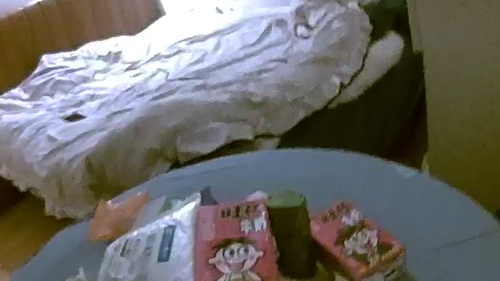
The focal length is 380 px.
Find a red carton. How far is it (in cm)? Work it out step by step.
Pixel: (237, 276)
Edge pixels: (195, 267), (275, 258)
Size in pixels = sqrt((275 - 195)**2 + (267 - 258)**2) = 81 px
Real size ~ 5.0 cm
Distance = focal length * real size / size in pixels = 380 * 5.0 / 81 = 23.5 cm
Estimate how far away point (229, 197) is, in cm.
44.8
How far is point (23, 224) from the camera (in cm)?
172.1
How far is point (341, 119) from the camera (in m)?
0.962
